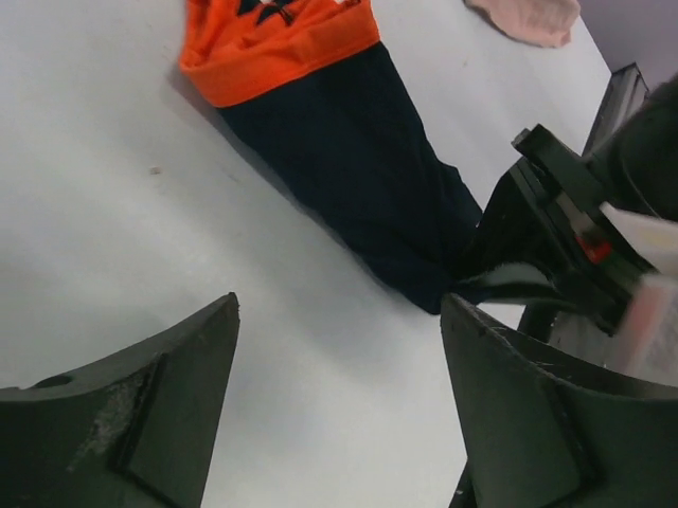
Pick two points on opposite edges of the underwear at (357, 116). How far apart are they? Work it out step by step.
Physical size ≈ 8.0 cm
Opposite edges: (283, 181), (400, 79)
Apparent size = √((400 - 283)² + (181 - 79)²) = 155 px
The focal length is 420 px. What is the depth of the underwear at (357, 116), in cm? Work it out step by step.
Distance = focal length · physical size / apparent size = 420 · 8.0 / 155 = 21.7 cm
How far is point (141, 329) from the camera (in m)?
0.169
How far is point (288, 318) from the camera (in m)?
0.208
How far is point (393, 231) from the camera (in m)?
0.224
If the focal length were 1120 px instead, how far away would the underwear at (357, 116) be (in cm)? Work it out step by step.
Distance = focal length · physical size / apparent size = 1120 · 8.0 / 155 = 57.8 cm
